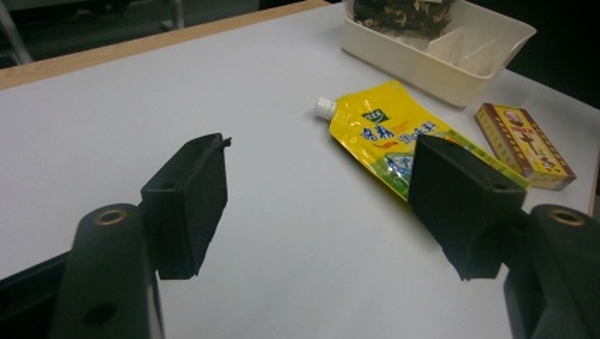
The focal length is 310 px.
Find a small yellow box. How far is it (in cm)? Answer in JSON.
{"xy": [524, 149], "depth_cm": 33.6}
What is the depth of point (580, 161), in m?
0.380
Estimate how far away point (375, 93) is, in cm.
38.7
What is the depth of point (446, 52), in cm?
45.9
